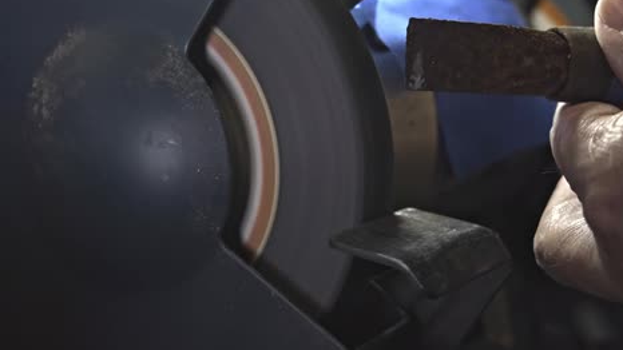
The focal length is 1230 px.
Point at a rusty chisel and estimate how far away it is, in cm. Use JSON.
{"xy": [511, 62], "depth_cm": 43.9}
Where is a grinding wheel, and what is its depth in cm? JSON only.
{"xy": [300, 124], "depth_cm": 46.8}
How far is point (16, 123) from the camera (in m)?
0.502
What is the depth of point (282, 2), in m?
0.464
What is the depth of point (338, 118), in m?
0.466
